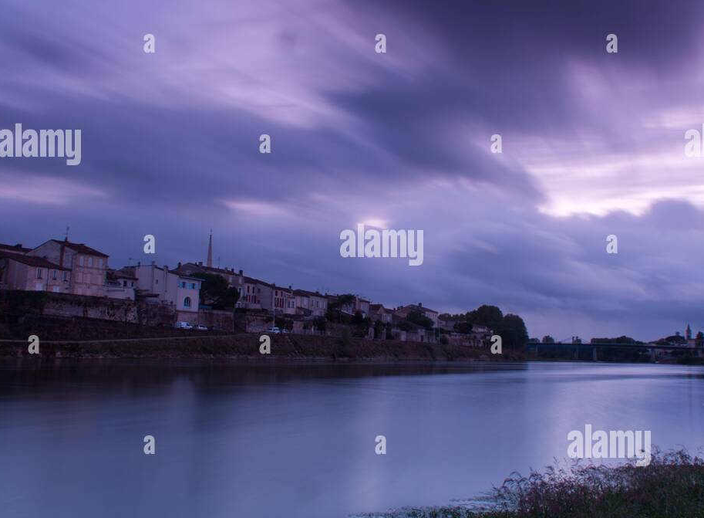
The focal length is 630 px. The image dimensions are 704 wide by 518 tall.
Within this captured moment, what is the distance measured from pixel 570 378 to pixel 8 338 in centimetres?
5750

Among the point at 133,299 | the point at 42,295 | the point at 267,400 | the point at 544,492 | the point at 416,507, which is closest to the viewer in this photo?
the point at 544,492

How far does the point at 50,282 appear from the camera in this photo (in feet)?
219

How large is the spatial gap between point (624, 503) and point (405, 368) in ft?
226

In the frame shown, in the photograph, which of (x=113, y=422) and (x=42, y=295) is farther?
(x=42, y=295)

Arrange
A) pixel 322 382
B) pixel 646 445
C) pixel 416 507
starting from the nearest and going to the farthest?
pixel 416 507, pixel 646 445, pixel 322 382

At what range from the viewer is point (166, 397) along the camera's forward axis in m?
31.8

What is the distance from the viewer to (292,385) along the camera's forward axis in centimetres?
4311

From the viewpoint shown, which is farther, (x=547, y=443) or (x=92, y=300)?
(x=92, y=300)

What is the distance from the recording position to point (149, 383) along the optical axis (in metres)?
38.1

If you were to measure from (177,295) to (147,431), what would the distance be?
57377 millimetres

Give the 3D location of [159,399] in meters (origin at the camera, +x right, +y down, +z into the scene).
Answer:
(-9.35, 6.84, 30.77)

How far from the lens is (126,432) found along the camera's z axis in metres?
21.4

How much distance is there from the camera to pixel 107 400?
29.3m

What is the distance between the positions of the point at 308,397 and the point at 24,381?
15536 millimetres

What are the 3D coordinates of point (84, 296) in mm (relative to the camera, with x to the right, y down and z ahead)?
(-26729, 3763, 64131)

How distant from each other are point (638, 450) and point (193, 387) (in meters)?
25.7

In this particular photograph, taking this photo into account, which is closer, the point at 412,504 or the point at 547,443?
the point at 412,504

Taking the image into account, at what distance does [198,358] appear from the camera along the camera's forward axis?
64.0 m

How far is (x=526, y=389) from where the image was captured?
50828 mm

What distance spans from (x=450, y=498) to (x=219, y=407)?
17713mm

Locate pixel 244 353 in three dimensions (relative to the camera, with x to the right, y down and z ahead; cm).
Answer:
(-1223, 1083, 7170)

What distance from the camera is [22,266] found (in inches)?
2557
